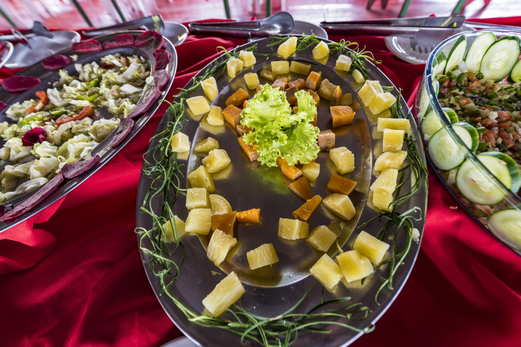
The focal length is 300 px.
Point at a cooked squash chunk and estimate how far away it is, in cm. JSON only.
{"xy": [341, 184], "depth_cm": 37.5}
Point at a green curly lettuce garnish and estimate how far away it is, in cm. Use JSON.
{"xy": [281, 126], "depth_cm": 40.2}
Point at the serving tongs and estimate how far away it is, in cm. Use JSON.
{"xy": [247, 26], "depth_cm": 61.2}
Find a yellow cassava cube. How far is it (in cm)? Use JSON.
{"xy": [224, 295], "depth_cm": 30.4}
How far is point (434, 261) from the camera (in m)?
0.345
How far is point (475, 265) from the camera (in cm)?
33.5
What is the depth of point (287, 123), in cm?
39.4
